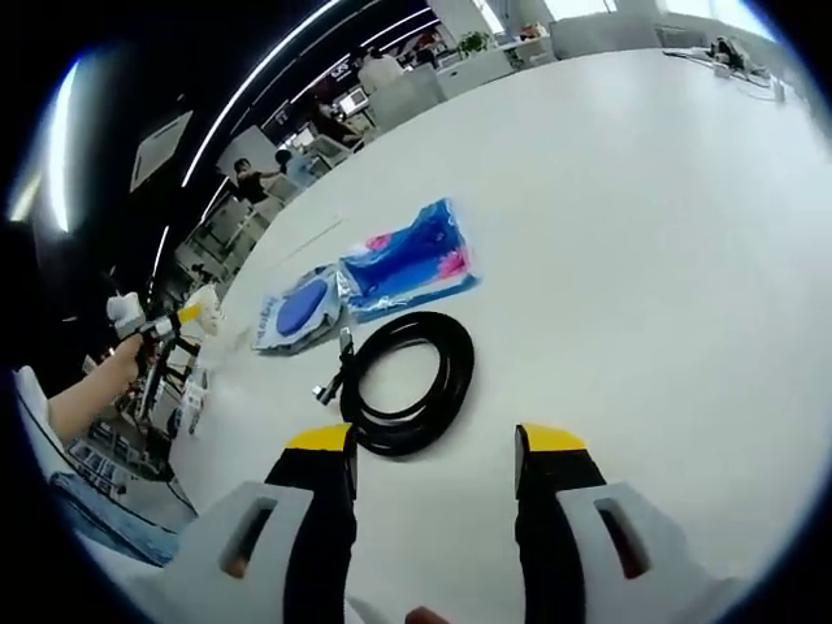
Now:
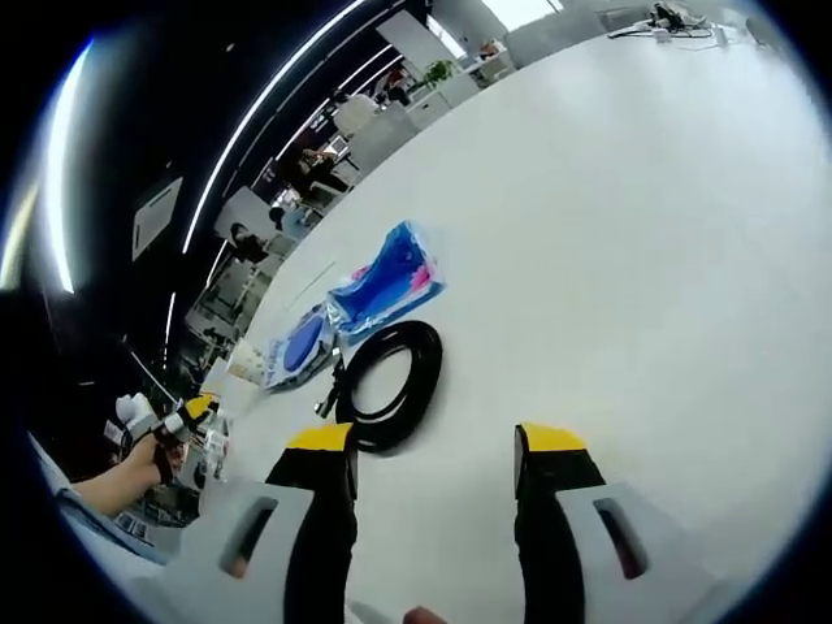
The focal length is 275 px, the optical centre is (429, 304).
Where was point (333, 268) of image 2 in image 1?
[340, 227]
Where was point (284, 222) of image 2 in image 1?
[289, 167]
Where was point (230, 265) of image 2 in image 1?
[227, 203]
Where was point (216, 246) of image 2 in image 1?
[216, 182]
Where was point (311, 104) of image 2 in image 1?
[336, 53]
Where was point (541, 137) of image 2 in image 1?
[595, 140]
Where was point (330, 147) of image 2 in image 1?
[349, 98]
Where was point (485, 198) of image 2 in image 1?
[531, 190]
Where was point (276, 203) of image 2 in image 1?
[283, 146]
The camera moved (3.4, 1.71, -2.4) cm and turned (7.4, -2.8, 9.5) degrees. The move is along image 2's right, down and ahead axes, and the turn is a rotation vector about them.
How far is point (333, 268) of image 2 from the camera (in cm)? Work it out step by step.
In image 1: (340, 227)
Lens distortion: small
Without the rotation = (340, 227) rotated by (-7.4, 2.8, -9.5) degrees = (348, 279)
Parallax in x = 348 - 333 = 15 px
Pixels from centre = 348 - 429 = -81 px
Depth = (focal length * move right - pixels from centre * move ahead) / parallax = (275 * 3.4 - (-81) * (-2.4)) / 15 = (935 - 194.4) / 15 = 740.6 / 15 = 49.4 cm
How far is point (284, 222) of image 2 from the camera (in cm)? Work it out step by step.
In image 1: (289, 167)
Lens distortion: too large to triangulate
Depth by eye ≈ 284.7 cm
